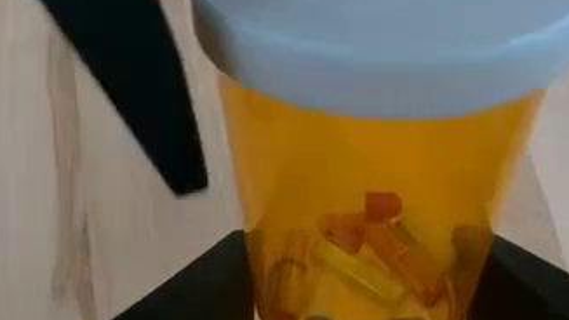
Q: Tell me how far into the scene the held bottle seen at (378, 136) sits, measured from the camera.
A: around 0.06 metres
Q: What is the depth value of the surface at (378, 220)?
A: around 0.07 metres
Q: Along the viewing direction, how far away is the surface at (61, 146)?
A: around 0.21 metres
